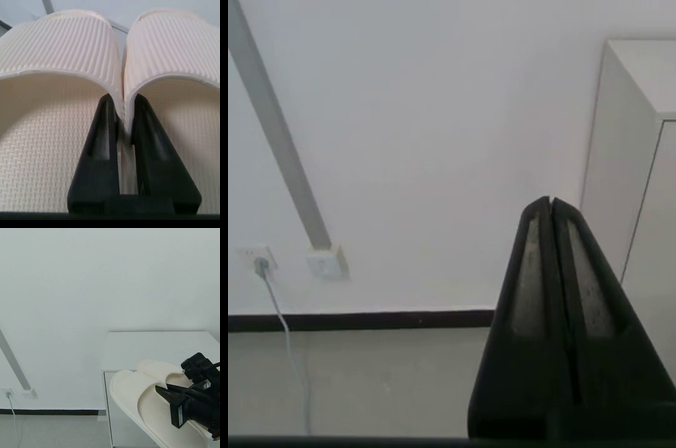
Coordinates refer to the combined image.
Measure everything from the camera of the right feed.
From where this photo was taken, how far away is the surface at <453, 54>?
26.4 in.

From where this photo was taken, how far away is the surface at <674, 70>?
19.7 in.

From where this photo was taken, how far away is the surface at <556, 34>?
24.9 in.

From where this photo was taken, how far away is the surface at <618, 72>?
21.9 in.

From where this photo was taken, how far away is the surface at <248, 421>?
41.5 in.

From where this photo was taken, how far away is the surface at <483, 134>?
29.9 in.

